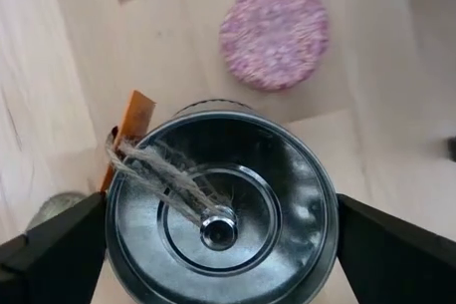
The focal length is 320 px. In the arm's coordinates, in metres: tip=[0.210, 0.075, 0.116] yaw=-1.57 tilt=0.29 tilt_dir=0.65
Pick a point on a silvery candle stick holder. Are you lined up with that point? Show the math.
Silvery candle stick holder: pixel (217, 229)
Where the gripper would land: (222, 208)
Offset right in the image ≈ 0.000 m
Offset up in the image ≈ -0.003 m
Image right, in the arm's axes = (cos(yaw), sin(yaw)) = (cos(-1.57), sin(-1.57)) = (0.001, -1.000)
Image up, in the arm's axes = (-sin(yaw), cos(yaw)) = (1.000, 0.001)
Move = offset right × image right + offset up × image up = 0.000 × (0.001, -1.000) + (-0.003) × (1.000, 0.001) = (-0.003, 0.000) m
Target = tip + move = (0.210, 0.075) + (-0.003, 0.000) = (0.207, 0.075) m
Length of the move = √((-0.003)² + 0.000²) = 0.003 m
Lined up (within 0.02 m)? 0.003 < 0.02, so yes
